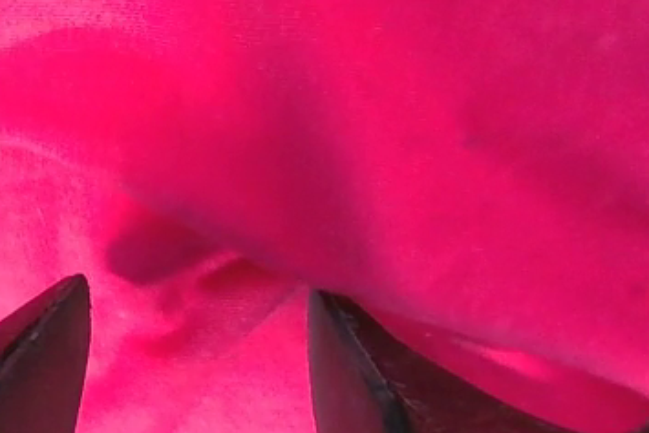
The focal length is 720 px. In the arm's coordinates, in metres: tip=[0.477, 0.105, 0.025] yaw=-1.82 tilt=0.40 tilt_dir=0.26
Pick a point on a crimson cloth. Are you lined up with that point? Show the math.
Crimson cloth: pixel (423, 44)
Going straight down, the gripper lands at: (201, 281)
Error right in the picture: about 0.039 m
Error up in the picture: about 0.053 m
Picture right, in the arm's axes = (cos(yaw), sin(yaw)) = (cos(-1.82), sin(-1.82)) = (-0.247, -0.969)
Picture up, in the arm's axes = (-sin(yaw), cos(yaw)) = (0.969, -0.247)
Move = error right * picture right + error up * picture up = 0.039 * (-0.247, -0.969) + 0.053 * (0.969, -0.247) = (0.042, -0.051) m
Goal = tip + move = (0.477, 0.105) + (0.042, -0.051) = (0.519, 0.054) m
Length of the move = sqrt(0.042^2 + (-0.051)^2) = 0.066 m
Lined up (within 0.02 m)? 0.066 >= 0.02, so no
